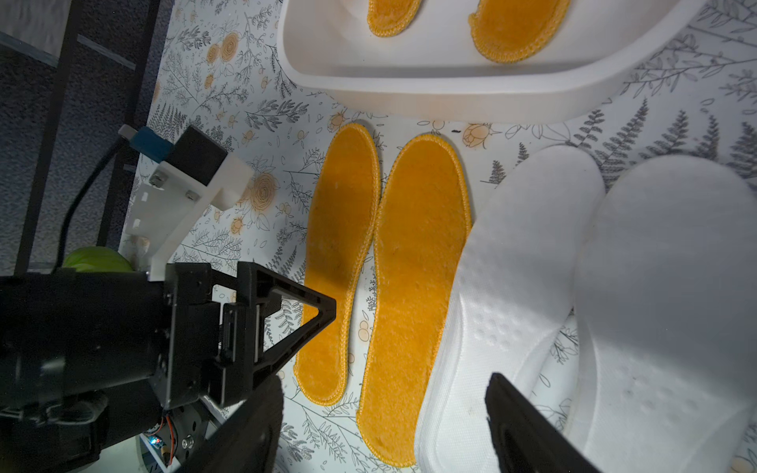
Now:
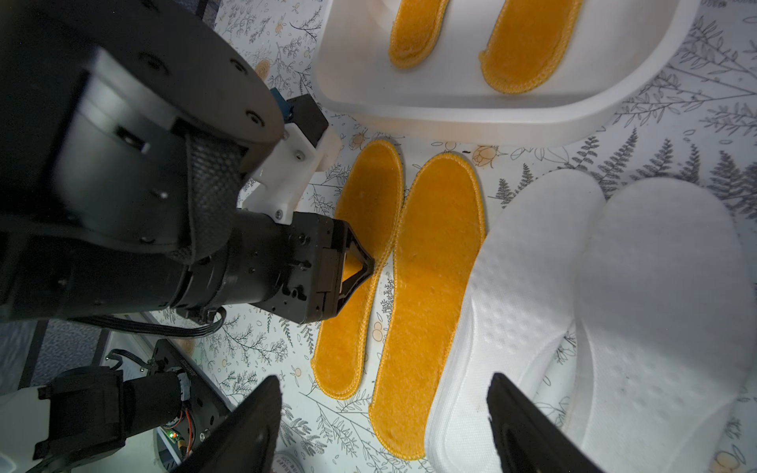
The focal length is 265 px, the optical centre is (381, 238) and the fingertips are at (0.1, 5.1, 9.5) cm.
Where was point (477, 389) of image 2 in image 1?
[469, 390]
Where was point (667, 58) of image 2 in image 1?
[688, 18]
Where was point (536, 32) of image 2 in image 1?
out of view
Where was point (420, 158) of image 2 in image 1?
[403, 139]
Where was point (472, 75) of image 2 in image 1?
[462, 43]
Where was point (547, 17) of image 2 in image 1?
out of view
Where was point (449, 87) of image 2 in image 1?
[435, 57]
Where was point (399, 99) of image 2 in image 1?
[379, 72]
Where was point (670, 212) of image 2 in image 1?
[685, 194]
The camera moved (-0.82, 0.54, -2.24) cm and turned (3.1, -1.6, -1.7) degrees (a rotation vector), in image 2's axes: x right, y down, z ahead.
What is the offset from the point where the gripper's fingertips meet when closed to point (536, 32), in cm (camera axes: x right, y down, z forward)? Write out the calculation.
Same point in image 1: out of view, so can't triangulate
Estimated depth ≈ 20.8 cm
Right of the camera ≈ 12.1 cm
Down from the camera ≈ -15.1 cm
From the fingertips = (right, down, depth) - fingertips = (12.1, -15.1, 20.8) - (0.1, 5.1, 9.5) = (12.0, -20.2, 11.3) cm
Between the fingers? no
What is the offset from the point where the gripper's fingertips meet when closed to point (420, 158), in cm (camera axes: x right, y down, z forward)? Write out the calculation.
Same point in image 1: (403, 139)
Lens distortion: small
With the camera's turn undone = (403, 139) rotated by (-3.1, 1.6, 1.7) degrees = (413, 156)
Parallax in x = 413 - 420 = -7 px, too small to triangulate
Estimated depth ≈ 25.6 cm
Right of the camera ≈ 3.7 cm
Down from the camera ≈ -7.2 cm
From the fingertips = (right, down, depth) - fingertips = (3.7, -7.2, 25.6) - (0.1, 5.1, 9.5) = (3.6, -12.3, 16.1) cm
Between the fingers? no
